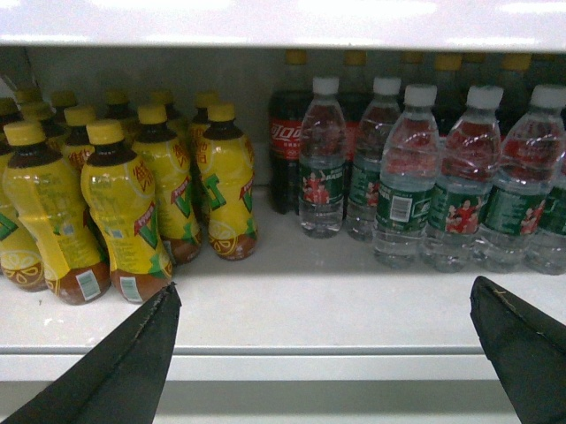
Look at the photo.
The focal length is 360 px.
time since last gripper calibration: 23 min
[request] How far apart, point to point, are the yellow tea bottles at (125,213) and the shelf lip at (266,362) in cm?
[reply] 20.4 cm.
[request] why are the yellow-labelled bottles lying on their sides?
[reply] They aren't, the yellow-labelled bottles are standing upright.
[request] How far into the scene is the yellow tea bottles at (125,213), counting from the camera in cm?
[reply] 34.1 cm.
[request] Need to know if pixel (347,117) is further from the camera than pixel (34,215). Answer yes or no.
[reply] Yes.
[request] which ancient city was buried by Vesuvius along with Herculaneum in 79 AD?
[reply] Pompeii
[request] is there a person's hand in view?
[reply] no, none visible
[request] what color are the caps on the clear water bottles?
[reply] white
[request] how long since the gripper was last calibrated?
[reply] It was last calibrated 23 minutes ago.
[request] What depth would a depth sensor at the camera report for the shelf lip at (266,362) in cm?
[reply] 35.6 cm.
